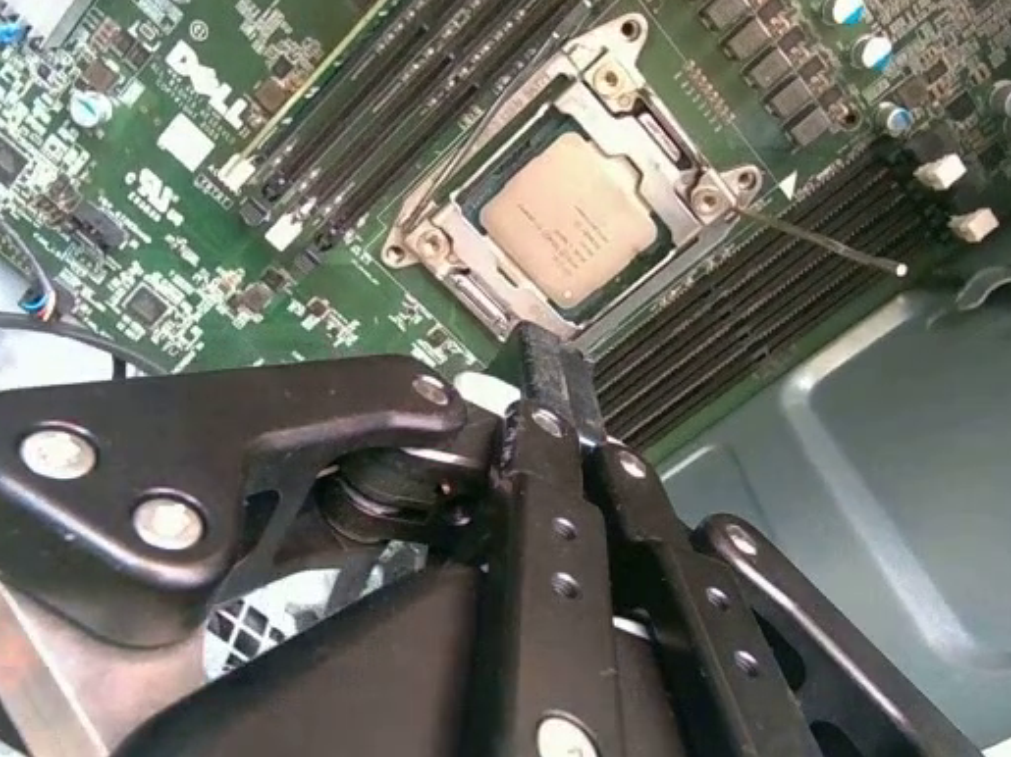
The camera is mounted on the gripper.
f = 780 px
### If image x increased to the left instead, would the x of the cpu minus the x of the thin metal lever be negative or positive?
Positive.

### To make space for a caption beside the cpu, away from the thin metal lever, should the image be padded on the right or left edge?
Left.

